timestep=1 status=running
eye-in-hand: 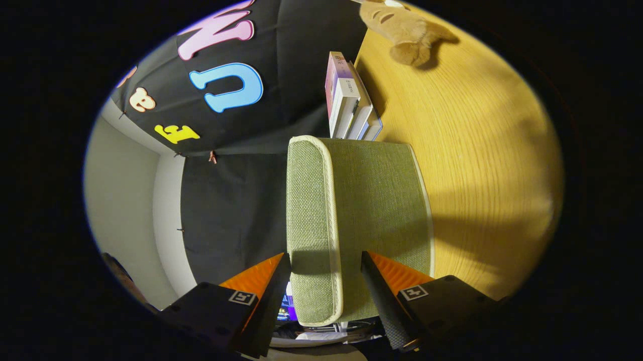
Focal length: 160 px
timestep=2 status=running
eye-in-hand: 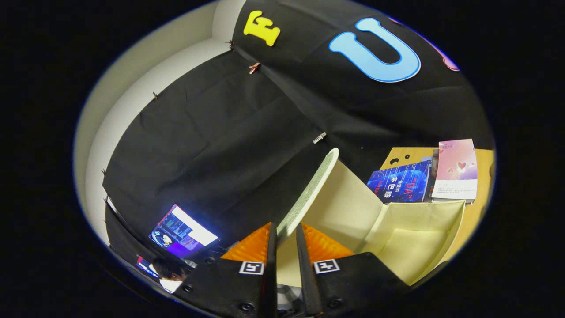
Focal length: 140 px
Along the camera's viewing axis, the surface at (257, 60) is 81 centimeters out.
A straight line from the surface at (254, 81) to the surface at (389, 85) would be 88 centimeters long.
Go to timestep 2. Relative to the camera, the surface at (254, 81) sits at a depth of 88 centimeters.
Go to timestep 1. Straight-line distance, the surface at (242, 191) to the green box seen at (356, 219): 116 centimeters.
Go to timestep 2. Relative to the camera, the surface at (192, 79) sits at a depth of 75 centimeters.
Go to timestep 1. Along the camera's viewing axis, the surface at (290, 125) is 90 centimeters out.
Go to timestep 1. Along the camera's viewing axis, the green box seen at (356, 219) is 18 centimeters out.
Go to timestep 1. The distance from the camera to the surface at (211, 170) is 116 centimeters.
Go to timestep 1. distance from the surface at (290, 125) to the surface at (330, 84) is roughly 63 centimeters
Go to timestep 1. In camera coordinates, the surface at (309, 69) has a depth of 46 centimeters.
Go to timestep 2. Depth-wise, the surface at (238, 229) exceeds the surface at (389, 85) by 44 centimeters.
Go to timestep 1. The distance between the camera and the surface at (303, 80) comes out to 53 centimeters.
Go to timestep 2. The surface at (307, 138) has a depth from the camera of 93 centimeters.
